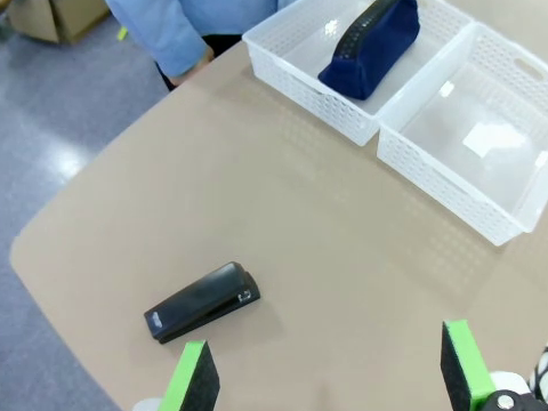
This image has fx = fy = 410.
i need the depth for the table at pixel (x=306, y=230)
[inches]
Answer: 18.7 inches
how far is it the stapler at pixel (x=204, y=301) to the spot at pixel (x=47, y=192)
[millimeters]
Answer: 1537 millimeters
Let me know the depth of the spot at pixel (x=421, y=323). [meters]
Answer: 0.420 meters
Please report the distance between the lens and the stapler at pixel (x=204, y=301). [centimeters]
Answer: 39.0 centimeters
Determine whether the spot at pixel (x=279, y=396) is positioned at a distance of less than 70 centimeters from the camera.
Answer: Yes
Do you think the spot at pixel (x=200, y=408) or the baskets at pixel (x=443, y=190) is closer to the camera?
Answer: The spot at pixel (x=200, y=408)
